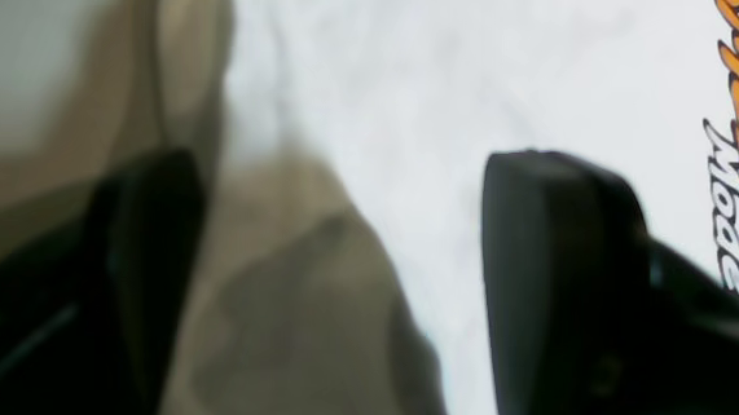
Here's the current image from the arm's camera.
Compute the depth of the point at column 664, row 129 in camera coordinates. About 246 mm.
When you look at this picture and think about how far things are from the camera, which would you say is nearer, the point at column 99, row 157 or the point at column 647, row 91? The point at column 99, row 157 is in front.
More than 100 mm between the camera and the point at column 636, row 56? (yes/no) Yes
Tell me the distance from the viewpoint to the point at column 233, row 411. Depth: 113 mm.
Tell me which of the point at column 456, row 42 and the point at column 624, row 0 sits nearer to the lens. The point at column 456, row 42 is nearer.
